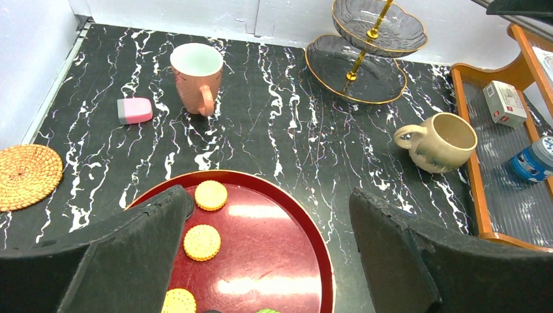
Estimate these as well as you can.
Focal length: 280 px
### To pick up the pink-sided mug at (196, 60), how wide is it across? Round it.
0.07 m

### What's the camera depth reading for the beige mug at (440, 143)? Round it.
0.47 m

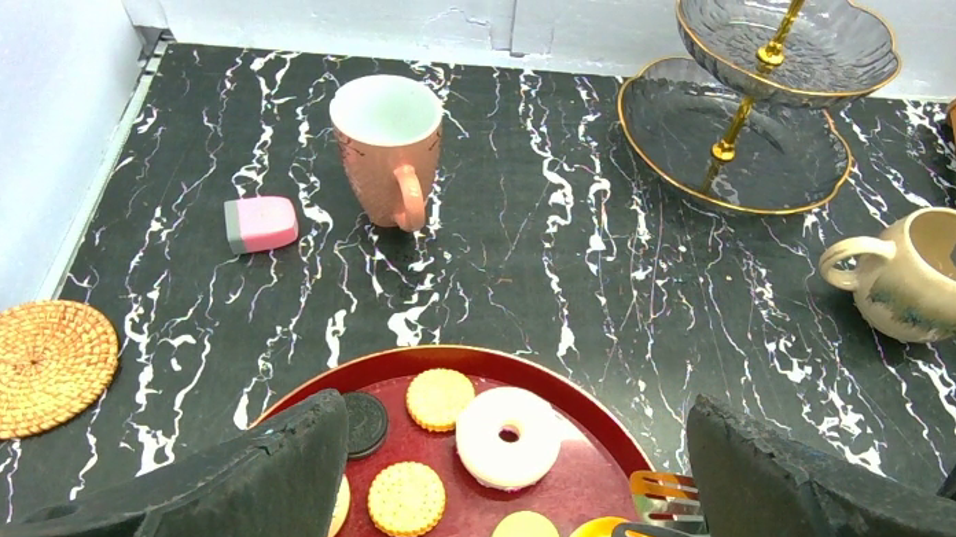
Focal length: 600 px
### To pick up the white donut at (508, 412), how wide is it across? Round it.
0.07 m

### What's the camera depth reading for the white donut at (508, 412)? Round it.
0.40 m

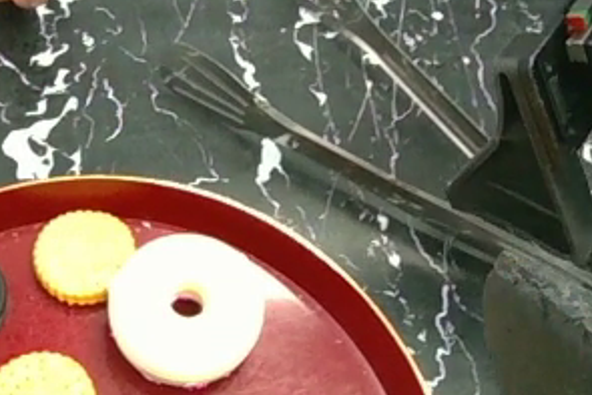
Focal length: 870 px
### What's the camera depth reading for the white donut? Round it.
0.40 m

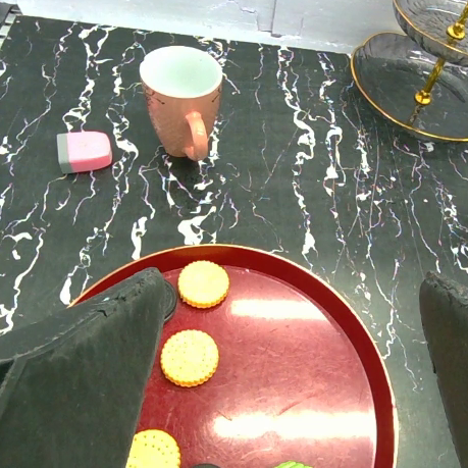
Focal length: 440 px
### What's the camera depth reading for the pink-sided mug? Round it.
0.45 m

